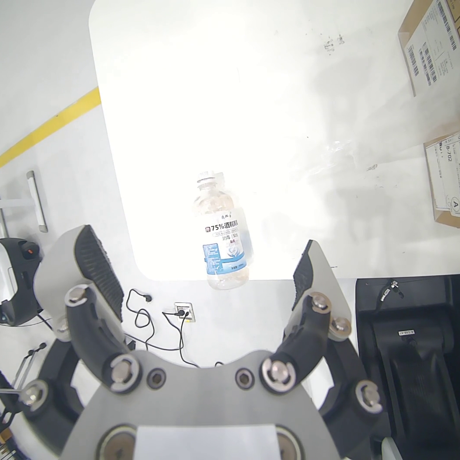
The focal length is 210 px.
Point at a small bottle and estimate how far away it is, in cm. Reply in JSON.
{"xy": [223, 253], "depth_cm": 30.6}
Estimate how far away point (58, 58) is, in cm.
127.0
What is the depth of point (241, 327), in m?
1.036
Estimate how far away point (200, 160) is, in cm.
35.2
